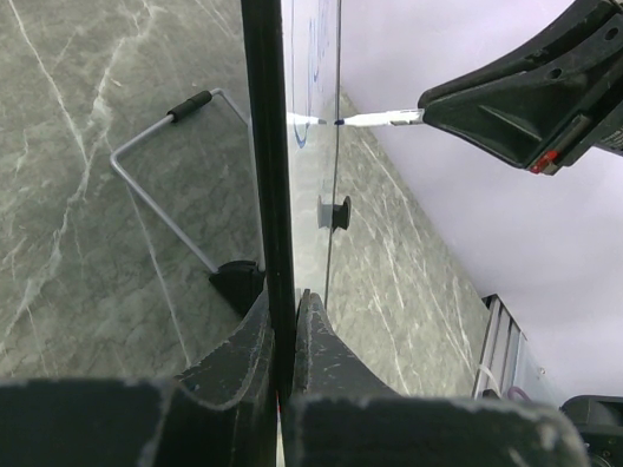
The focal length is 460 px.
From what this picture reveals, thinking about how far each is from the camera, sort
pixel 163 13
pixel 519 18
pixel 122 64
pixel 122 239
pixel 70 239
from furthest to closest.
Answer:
pixel 519 18
pixel 163 13
pixel 122 64
pixel 122 239
pixel 70 239

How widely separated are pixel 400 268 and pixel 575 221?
0.26 meters

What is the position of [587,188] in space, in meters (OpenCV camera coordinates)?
(0.348, -0.057, 0.580)

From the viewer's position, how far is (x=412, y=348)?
1.550 feet

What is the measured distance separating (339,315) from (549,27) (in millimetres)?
265

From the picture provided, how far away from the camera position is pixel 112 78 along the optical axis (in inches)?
13.31

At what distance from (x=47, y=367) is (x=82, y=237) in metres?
0.08

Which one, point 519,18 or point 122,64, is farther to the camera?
point 519,18

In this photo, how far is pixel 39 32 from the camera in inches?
12.15

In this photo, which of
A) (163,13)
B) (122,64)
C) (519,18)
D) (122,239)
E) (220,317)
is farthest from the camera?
(519,18)

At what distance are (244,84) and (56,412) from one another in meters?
0.46

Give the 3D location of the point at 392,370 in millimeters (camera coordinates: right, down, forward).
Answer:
(76, 130, 431)

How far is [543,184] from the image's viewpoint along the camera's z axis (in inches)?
23.58

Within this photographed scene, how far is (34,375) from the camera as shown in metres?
0.22

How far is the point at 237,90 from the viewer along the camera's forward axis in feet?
1.46

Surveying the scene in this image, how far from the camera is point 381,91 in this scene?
0.64 metres

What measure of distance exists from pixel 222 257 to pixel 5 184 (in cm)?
14.3

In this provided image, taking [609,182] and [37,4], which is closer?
[37,4]

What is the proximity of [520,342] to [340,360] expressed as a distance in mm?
685

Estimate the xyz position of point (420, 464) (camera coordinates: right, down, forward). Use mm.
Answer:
(7, 16, 31)

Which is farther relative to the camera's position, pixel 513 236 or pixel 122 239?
pixel 513 236

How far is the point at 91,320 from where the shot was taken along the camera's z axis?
25.2 cm

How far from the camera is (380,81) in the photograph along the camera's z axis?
63.1cm
